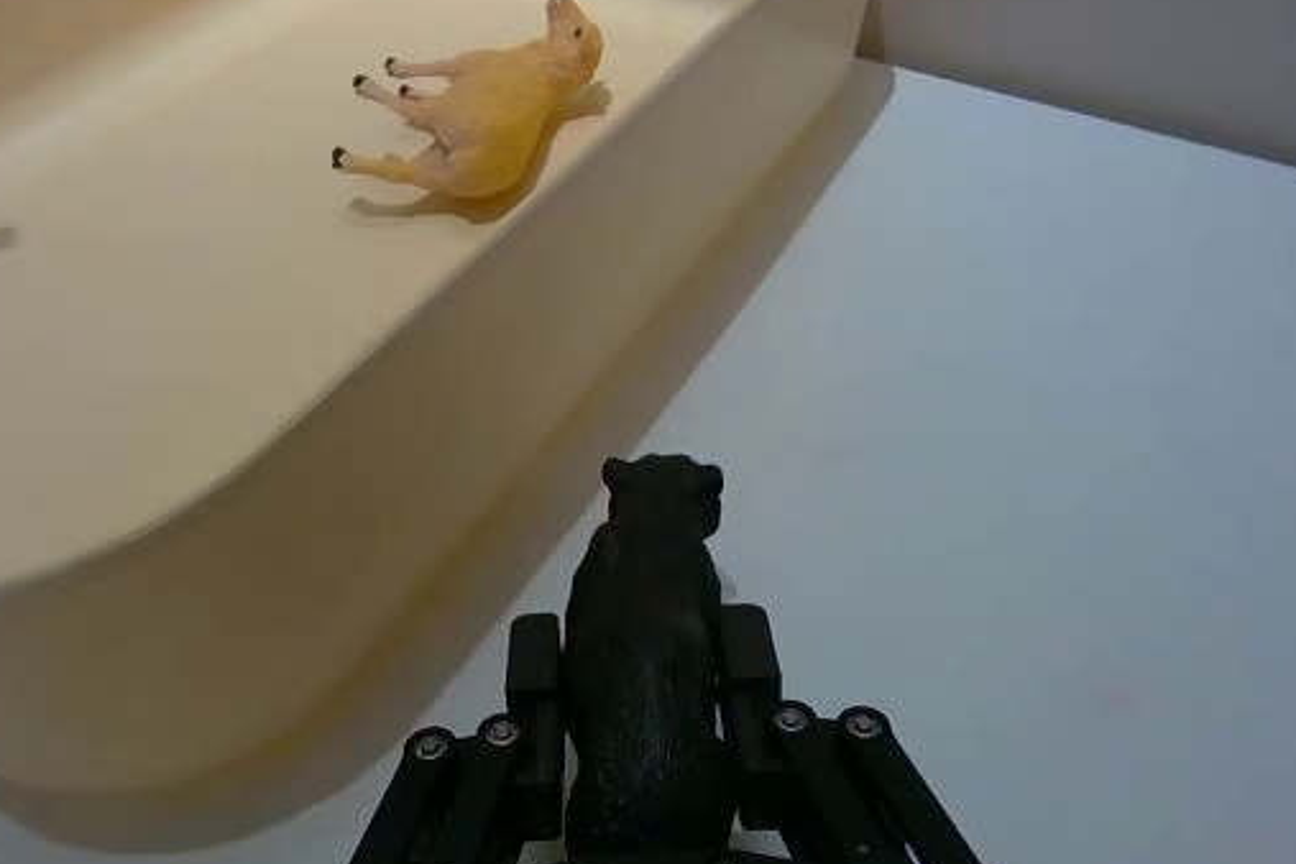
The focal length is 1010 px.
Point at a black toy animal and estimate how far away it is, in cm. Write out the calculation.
Position in the image: (645, 576)
Opposite edges: (565, 656), (718, 652)
Apparent size = √((718 - 565)² + (656 - 652)²) = 153 px
Actual size ≈ 2.4 cm
Distance from the camera = focal length × actual size / apparent size = 1010 × 2.4 / 153 = 15.8 cm
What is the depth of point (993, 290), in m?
0.28
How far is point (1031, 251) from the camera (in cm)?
29.1
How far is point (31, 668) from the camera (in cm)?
13.5
